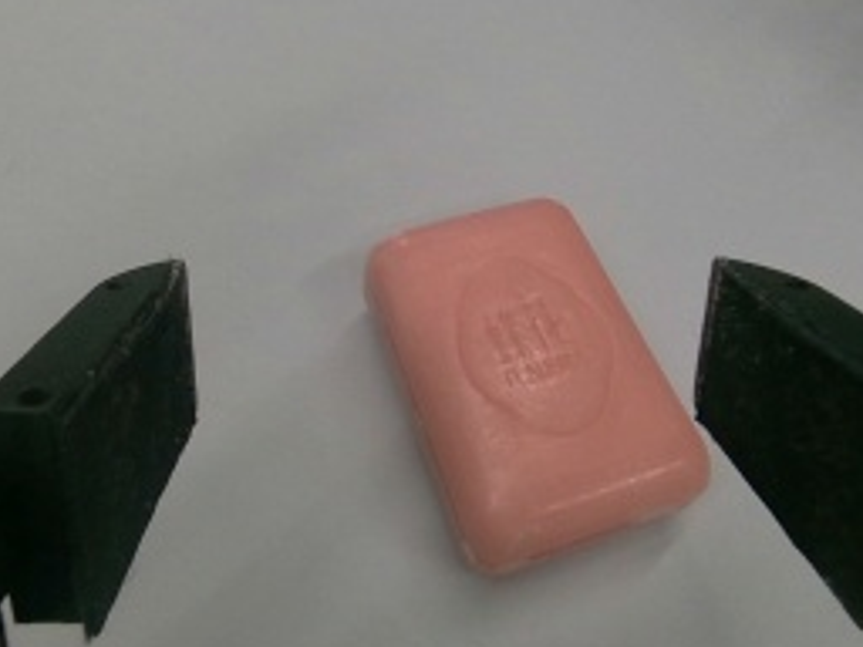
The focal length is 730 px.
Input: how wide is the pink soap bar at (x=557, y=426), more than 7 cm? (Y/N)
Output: N
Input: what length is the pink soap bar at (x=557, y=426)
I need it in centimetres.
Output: The longest side of the pink soap bar at (x=557, y=426) is approximately 7.4 cm.
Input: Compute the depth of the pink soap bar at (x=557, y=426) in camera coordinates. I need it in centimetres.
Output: Looking through the camera, the pink soap bar at (x=557, y=426) is about 14.4 cm away.
